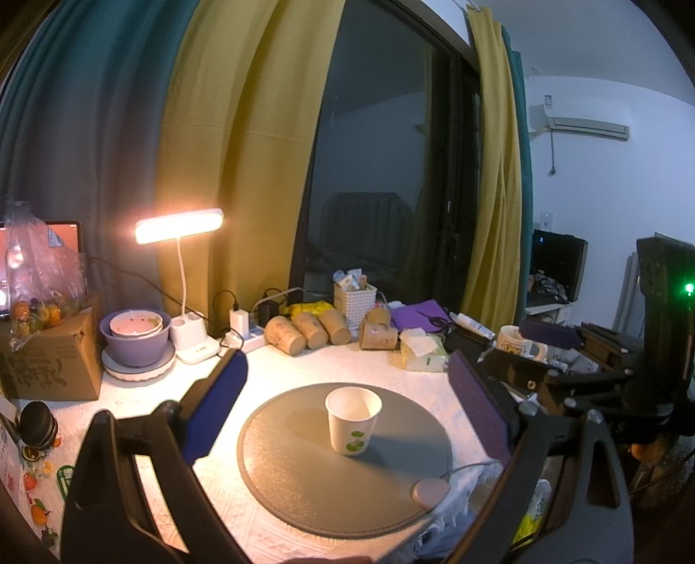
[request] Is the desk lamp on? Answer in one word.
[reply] Yes
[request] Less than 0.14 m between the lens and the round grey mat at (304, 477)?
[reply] No
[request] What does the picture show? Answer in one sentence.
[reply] A black gripper reaches over a cluttered table where a white paper cup stands on a round grey mat, with a lit lamp, yellow and teal curtains and a dark window behind.
